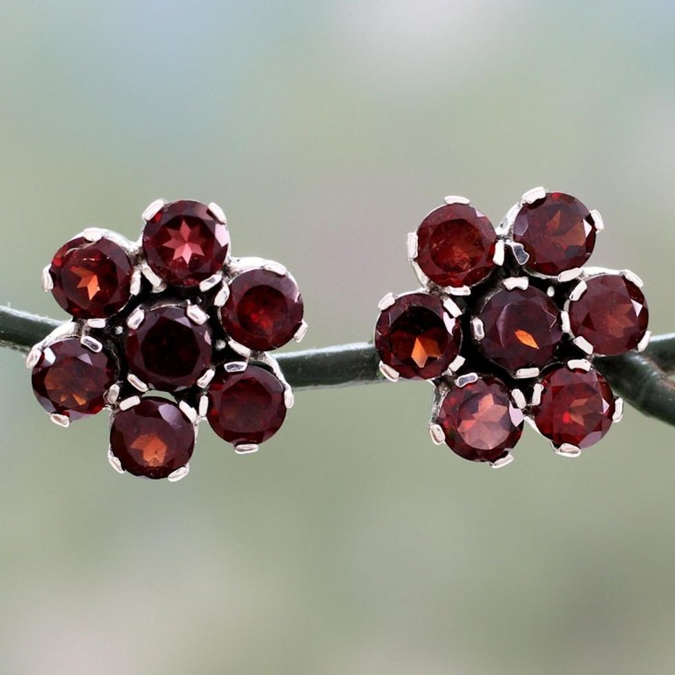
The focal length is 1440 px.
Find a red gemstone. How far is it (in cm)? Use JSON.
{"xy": [168, 349], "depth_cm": 8.1}
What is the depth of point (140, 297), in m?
0.083
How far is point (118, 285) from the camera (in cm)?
8.1
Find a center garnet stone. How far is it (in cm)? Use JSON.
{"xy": [520, 328], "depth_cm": 8.3}
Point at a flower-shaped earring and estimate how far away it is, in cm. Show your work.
Location: (167, 338)
Edge pixels: (36, 344), (301, 338)
Size in the image = √((301 - 36)² + (344 - 338)²) = 265 px
Real size ≈ 1.5 cm
Distance from the camera = focal length · real size / size in the image = 1440 · 1.5 / 265 = 8.2 cm
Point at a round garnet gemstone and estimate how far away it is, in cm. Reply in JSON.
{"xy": [417, 337], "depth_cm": 8.2}
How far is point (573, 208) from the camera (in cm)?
8.2
